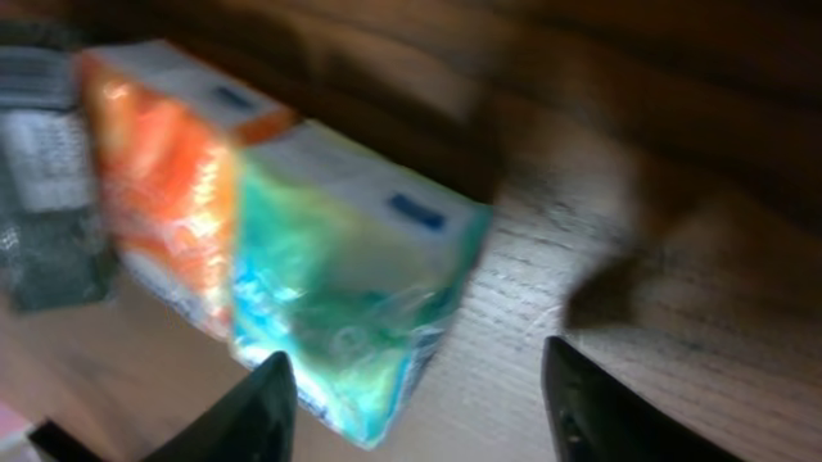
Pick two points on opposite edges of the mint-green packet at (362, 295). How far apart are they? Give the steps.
Actual size: about 5.2 cm
Edges: (239, 235), (441, 334)
Size in the image = sqrt((441 - 239)^2 + (334 - 235)^2) = 225 px
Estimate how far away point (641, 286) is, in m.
0.09
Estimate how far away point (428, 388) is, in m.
0.13
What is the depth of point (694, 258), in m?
0.08
